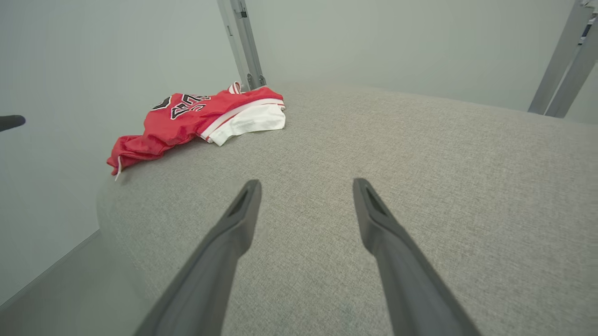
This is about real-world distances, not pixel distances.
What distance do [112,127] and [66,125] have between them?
0.102 metres

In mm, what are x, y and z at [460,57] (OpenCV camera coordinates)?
(413, -283, 575)

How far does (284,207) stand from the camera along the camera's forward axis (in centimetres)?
24.9

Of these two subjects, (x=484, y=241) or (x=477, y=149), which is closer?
(x=484, y=241)

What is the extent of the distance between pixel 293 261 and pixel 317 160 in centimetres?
13.1

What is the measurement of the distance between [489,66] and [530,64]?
0.079 metres

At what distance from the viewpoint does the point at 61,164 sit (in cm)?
56.9

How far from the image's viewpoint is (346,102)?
1.348 feet

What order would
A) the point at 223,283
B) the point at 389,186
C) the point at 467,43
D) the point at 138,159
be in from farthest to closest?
the point at 467,43 > the point at 138,159 > the point at 389,186 > the point at 223,283

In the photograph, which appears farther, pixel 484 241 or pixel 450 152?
pixel 450 152

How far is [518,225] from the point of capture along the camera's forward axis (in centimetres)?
18.4

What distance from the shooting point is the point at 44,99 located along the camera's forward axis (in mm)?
512

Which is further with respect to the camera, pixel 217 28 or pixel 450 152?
pixel 217 28

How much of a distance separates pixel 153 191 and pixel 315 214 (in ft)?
0.797

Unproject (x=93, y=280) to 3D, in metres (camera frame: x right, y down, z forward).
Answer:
(-0.552, 0.303, 0.591)

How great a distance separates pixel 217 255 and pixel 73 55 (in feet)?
2.522

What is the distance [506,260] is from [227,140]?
362 mm

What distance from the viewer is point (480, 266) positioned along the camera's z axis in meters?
0.168

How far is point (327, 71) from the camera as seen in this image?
2.790 feet

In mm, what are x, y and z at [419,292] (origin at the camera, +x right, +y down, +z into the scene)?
(32, 33, 61)

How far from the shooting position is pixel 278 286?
0.195 meters

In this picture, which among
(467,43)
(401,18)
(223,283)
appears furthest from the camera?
(401,18)

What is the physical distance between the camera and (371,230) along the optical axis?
0.082 meters
